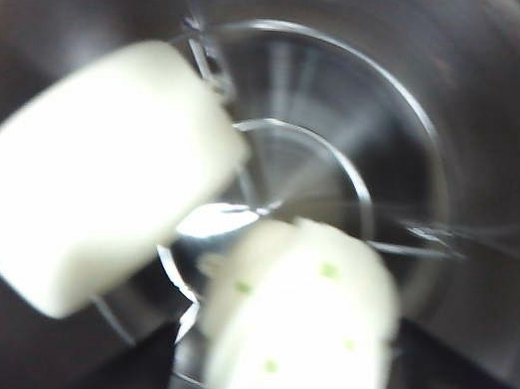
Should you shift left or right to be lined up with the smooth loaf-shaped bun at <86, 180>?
left
